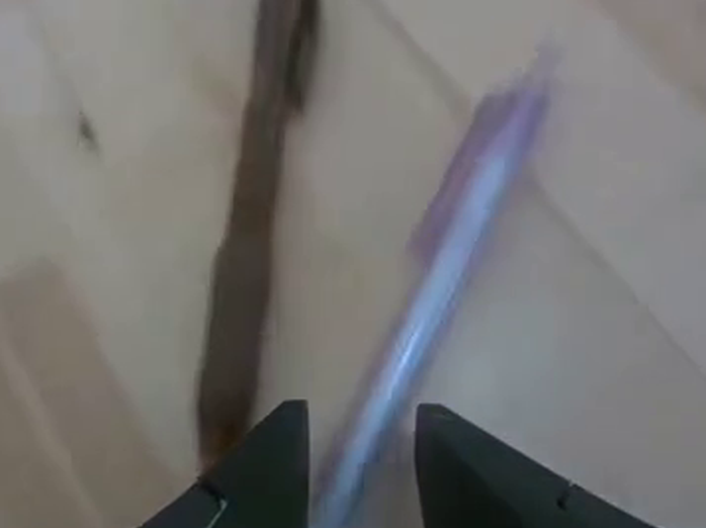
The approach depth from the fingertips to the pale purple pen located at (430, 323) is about 0.02 m.
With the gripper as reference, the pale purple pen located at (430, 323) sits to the right.
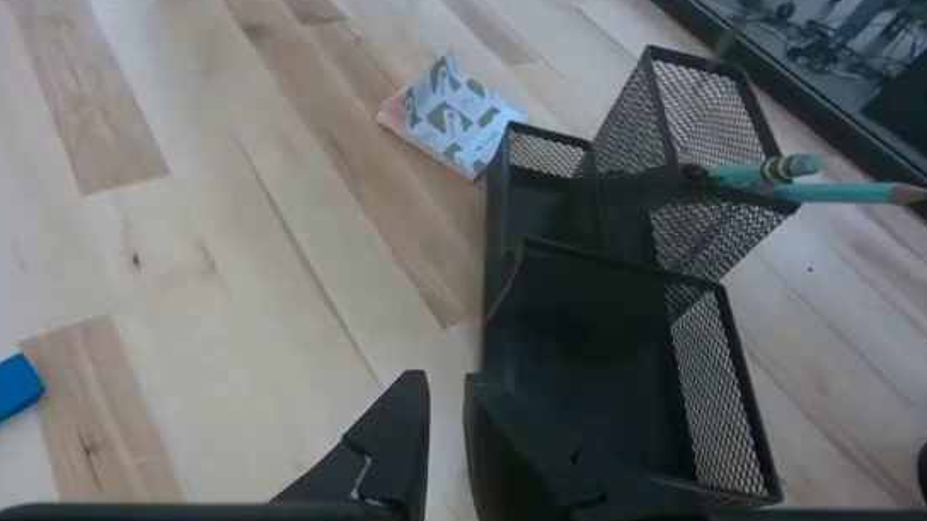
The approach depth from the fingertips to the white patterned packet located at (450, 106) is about 0.29 m.
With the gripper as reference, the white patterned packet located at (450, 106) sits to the right.
